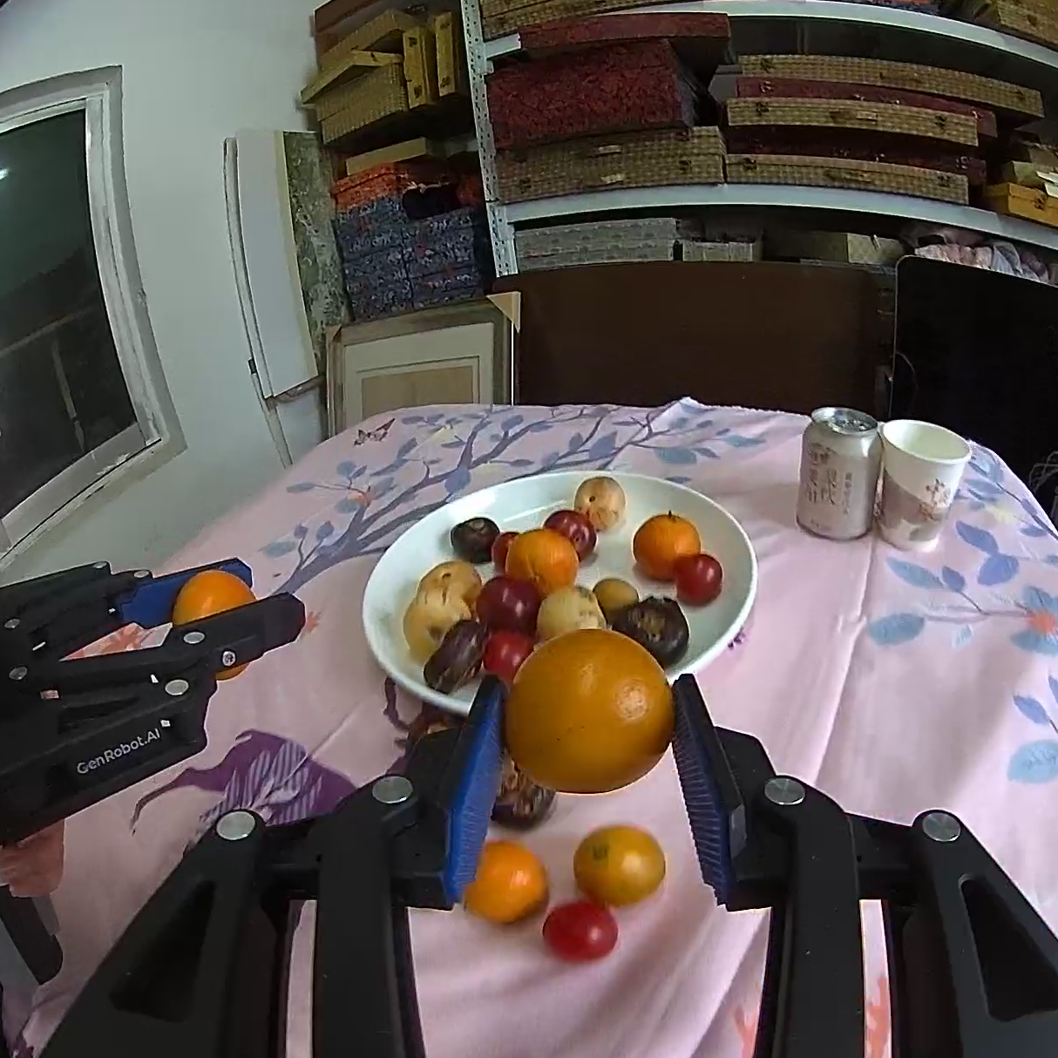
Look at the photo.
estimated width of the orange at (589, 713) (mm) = 35
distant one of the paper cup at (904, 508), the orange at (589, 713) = paper cup
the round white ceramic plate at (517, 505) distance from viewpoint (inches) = 17
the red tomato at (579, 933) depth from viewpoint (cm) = 16
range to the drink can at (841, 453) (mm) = 351
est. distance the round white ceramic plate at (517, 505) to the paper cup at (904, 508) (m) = 0.31
